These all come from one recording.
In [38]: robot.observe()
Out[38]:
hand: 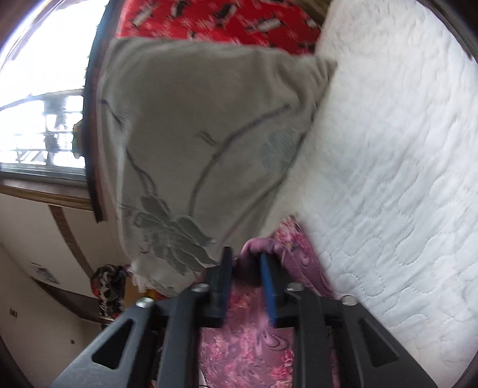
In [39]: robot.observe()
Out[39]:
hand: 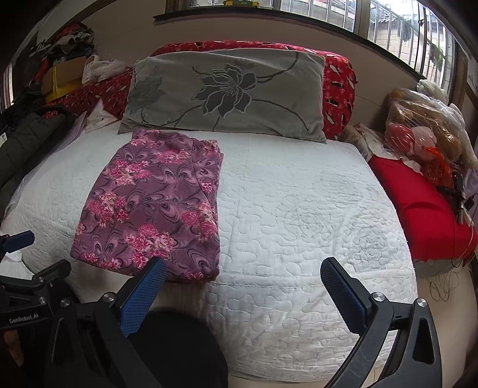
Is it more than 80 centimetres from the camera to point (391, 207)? Nope
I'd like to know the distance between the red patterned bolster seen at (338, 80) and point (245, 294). 66.8 centimetres
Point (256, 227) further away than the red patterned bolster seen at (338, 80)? Nope
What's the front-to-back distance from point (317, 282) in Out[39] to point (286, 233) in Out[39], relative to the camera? 5.2 centimetres
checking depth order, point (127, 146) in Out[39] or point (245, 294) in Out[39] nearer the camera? Point (245, 294) in Out[39]
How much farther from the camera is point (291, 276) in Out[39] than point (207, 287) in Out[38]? 13.7 centimetres
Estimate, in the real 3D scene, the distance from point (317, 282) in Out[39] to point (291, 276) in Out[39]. 3.8 centimetres
